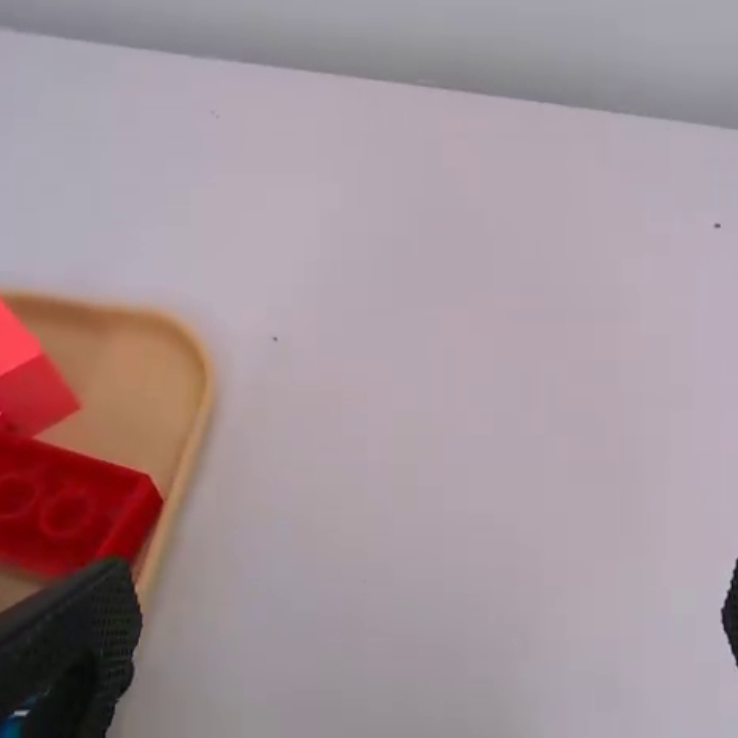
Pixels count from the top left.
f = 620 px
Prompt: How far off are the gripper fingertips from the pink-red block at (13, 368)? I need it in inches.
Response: 6.1 inches from the fingertips.

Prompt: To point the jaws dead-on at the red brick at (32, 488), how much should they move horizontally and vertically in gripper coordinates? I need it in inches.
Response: You'd move 4.3 inches left and 1.2 inches down.

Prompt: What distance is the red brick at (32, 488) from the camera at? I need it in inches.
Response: Around 6.6 inches.

